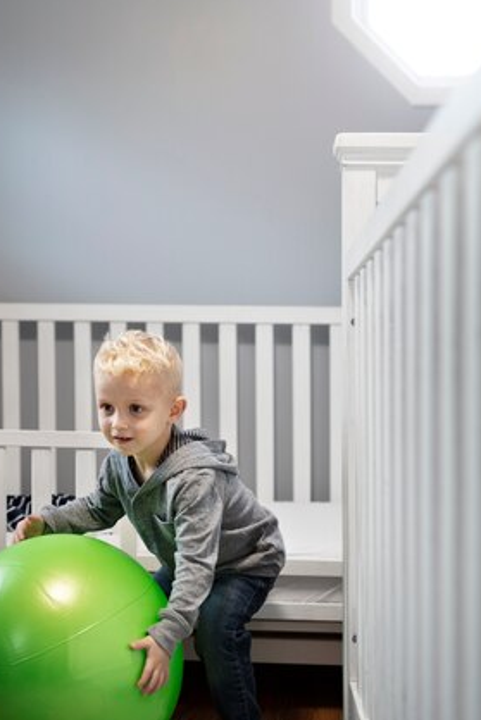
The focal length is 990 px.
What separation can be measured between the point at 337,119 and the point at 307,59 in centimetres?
15

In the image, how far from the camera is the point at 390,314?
0.91 metres

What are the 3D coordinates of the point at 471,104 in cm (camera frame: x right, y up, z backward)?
(12, 13, -53)

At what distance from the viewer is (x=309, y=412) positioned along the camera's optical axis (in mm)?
2240

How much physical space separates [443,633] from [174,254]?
173cm

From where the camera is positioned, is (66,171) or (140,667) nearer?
(140,667)

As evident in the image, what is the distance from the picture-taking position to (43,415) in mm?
2208

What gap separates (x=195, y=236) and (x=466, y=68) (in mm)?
725

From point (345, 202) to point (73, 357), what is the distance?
3.46 feet

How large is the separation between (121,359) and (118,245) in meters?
0.96

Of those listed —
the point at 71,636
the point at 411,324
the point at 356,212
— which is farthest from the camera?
the point at 356,212

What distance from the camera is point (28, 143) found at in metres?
2.28

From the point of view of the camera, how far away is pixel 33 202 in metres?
2.28

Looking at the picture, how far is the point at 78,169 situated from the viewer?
7.49 feet

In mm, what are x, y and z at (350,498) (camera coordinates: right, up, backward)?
(150, -189, -1342)

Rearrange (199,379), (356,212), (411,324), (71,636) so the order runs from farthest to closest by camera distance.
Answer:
(199,379), (356,212), (71,636), (411,324)

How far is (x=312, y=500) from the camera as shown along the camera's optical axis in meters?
2.30

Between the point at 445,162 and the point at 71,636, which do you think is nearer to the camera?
the point at 445,162

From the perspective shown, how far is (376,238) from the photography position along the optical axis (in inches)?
38.3

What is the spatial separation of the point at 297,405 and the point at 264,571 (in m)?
0.76

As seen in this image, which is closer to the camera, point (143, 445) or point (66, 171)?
point (143, 445)

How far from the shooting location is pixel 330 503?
218 cm

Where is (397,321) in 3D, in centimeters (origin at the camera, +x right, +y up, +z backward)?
(13, 3, -84)
